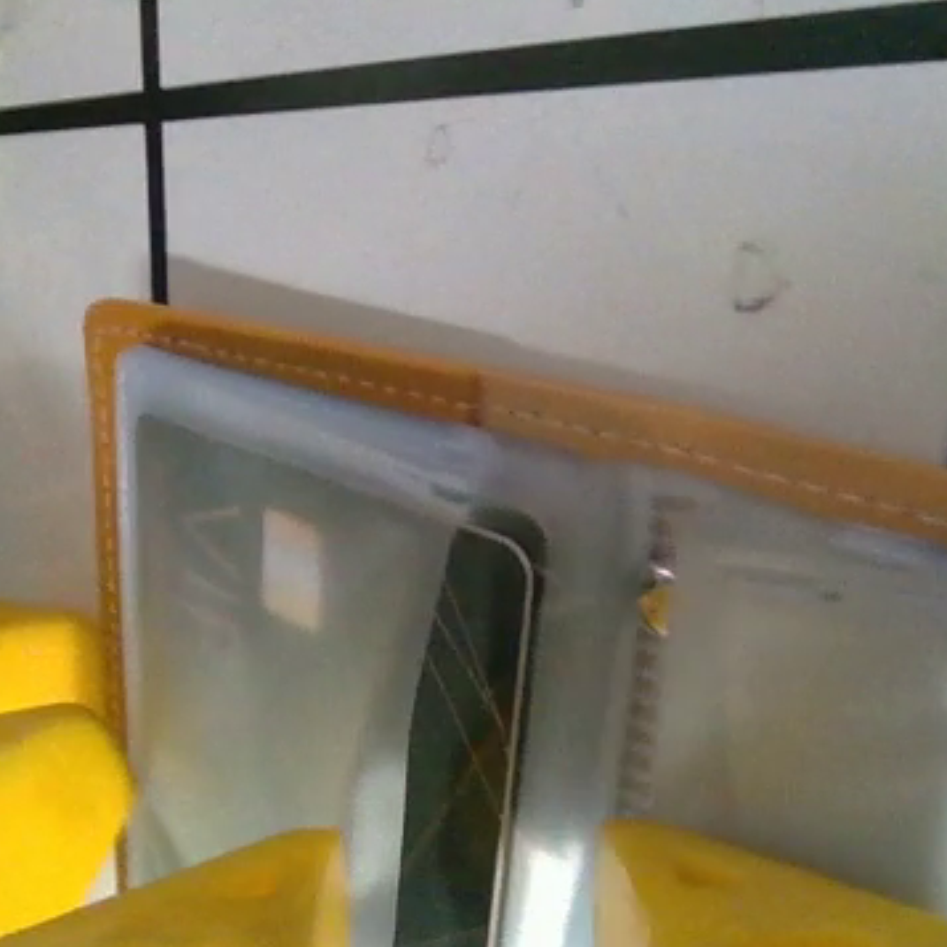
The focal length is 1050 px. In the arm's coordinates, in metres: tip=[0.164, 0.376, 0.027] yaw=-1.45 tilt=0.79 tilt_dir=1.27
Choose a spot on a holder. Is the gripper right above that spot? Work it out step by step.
Holder: at (765, 473)
Going straight down, the gripper lands at: (539, 841)
Error right in the image ~ 0.021 m
Error up in the image ~ 0.038 m
Image right, in the arm's axes = (cos(yaw), sin(yaw)) = (cos(-1.45), sin(-1.45)) = (0.121, -0.993)
Image up, in the arm's axes = (-sin(yaw), cos(yaw)) = (0.993, 0.121)
Move = error right * image right + error up * image up = 0.021 * (0.121, -0.993) + 0.038 * (0.993, 0.121) = (0.040, -0.016) m
Goal = tip + move = (0.164, 0.376) + (0.040, -0.016) = (0.204, 0.360) m
Distance to move = sqrt(0.040**2 + (-0.016)**2) = 0.043 m
Lined up (within 0.02 m)? 0.043 >= 0.02, so no
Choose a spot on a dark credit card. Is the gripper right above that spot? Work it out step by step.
Dark credit card: at (486, 725)
Going straight down, the gripper lands at: (539, 841)
Error right in the image ~ -0.006 m
Error up in the image ~ 0.011 m
Image right, in the arm's axes = (cos(yaw), sin(yaw)) = (cos(-1.45), sin(-1.45)) = (0.121, -0.993)
Image up, in the arm's axes = (-sin(yaw), cos(yaw)) = (0.993, 0.121)
Move = error right * image right + error up * image up = -0.006 * (0.121, -0.993) + 0.011 * (0.993, 0.121) = (0.010, 0.007) m
Goal = tip + move = (0.164, 0.376) + (0.010, 0.007) = (0.174, 0.383) m
Distance to move = sqrt(0.010**2 + 0.007**2) = 0.012 m
Lined up (within 0.02 m)? 0.012 < 0.02, so yes
